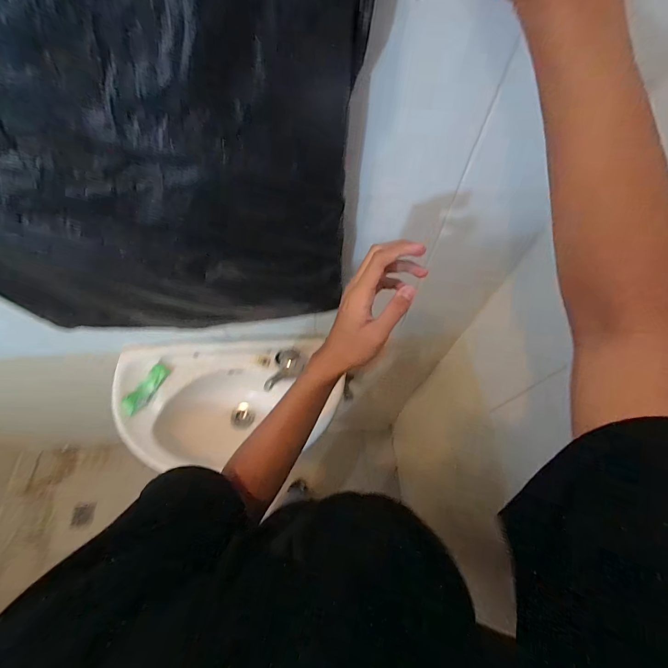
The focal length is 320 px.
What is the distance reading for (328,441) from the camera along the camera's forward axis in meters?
1.606

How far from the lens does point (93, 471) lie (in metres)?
1.637

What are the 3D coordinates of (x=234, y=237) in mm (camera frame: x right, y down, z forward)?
(-123, -120, 397)

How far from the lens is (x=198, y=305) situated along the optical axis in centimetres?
44.9

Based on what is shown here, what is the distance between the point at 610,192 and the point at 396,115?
21.5 cm

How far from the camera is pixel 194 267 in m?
0.402

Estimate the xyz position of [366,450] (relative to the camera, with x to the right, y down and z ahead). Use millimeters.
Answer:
(165, 586, 1603)

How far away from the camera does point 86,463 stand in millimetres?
1616

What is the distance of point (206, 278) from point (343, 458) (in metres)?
1.388

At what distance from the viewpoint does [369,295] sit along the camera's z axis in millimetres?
347

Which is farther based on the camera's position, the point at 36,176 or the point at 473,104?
the point at 473,104

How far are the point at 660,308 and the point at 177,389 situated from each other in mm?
808

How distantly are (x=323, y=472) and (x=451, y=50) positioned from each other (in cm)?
159.7

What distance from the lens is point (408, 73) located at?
307 mm

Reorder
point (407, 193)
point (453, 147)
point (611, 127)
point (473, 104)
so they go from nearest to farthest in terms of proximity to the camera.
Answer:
point (611, 127), point (473, 104), point (453, 147), point (407, 193)

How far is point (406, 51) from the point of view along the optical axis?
292 mm

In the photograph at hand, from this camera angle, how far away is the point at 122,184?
12.34 inches

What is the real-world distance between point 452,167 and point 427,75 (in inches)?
4.63

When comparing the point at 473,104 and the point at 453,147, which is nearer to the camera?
the point at 473,104

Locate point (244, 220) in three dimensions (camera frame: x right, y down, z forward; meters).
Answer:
(-0.110, -0.139, 0.390)

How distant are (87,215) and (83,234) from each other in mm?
26

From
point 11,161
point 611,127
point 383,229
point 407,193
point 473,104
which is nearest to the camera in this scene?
point 611,127
